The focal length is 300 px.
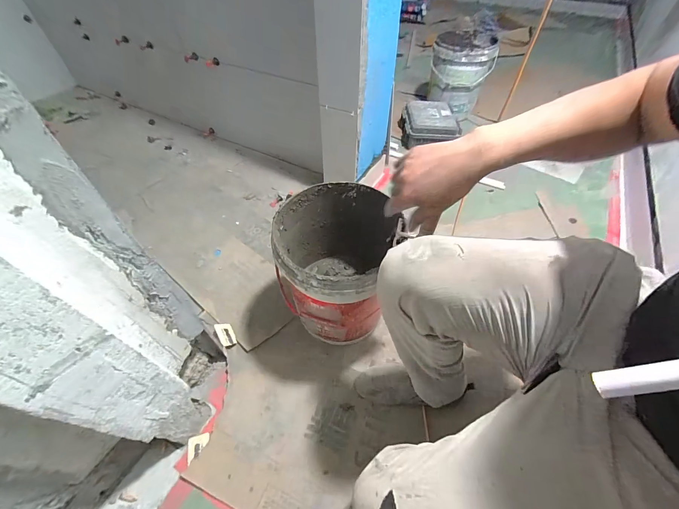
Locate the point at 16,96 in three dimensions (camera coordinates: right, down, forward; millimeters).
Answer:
(-320, -156, 292)

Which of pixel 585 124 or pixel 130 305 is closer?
pixel 585 124

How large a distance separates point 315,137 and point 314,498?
1214mm

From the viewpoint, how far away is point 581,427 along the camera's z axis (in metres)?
0.400

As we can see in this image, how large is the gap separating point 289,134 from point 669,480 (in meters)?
1.425

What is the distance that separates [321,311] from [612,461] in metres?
0.528

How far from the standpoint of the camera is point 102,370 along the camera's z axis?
0.439 m

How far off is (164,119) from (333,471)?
1981 mm

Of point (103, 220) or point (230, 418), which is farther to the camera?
point (230, 418)

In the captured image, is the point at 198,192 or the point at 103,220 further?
the point at 198,192

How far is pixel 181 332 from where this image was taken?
0.642 meters

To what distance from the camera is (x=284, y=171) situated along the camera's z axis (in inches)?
57.30

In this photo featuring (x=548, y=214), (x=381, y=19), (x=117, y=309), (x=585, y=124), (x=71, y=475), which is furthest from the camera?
(x=548, y=214)

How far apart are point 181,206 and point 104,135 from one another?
778 mm

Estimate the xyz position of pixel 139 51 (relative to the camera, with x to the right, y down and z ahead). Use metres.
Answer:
(-0.976, -0.993, 1.444)

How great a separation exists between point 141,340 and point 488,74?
206.7cm

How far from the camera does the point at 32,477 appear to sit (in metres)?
0.471

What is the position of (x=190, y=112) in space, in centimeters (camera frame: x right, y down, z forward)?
(-84.3, -80.7, 166.9)

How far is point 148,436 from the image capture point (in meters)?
0.591

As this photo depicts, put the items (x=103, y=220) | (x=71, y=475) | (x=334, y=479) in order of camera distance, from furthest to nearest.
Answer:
(x=334, y=479), (x=71, y=475), (x=103, y=220)

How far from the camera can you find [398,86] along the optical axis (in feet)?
7.321

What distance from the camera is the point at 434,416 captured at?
744 mm

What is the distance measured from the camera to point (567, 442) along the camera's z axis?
1.307 ft
